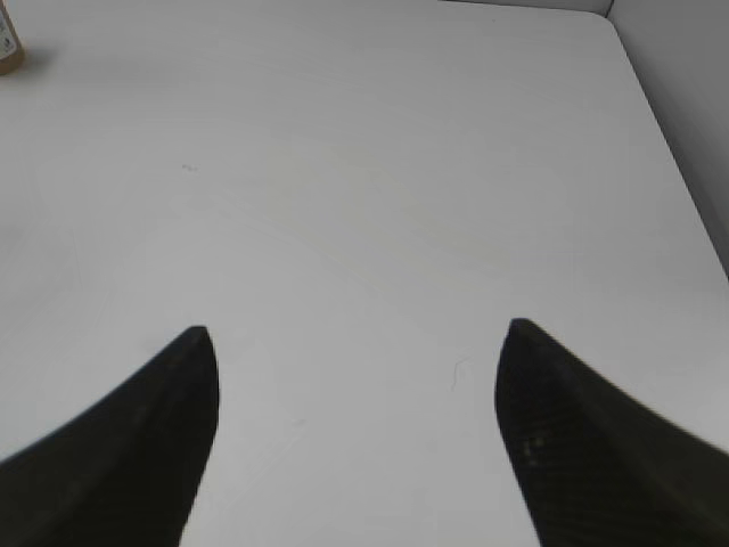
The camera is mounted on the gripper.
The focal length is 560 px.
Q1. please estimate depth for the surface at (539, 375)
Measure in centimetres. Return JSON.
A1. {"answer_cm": 10.0}

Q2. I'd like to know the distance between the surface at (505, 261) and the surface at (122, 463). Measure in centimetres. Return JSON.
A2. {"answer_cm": 35.2}

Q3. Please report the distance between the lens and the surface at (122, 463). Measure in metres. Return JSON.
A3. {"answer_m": 0.073}

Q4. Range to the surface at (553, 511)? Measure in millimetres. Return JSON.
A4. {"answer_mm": 97}

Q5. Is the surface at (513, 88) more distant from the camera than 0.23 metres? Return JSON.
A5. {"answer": true}

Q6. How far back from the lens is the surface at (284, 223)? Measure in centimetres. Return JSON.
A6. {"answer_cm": 40.7}

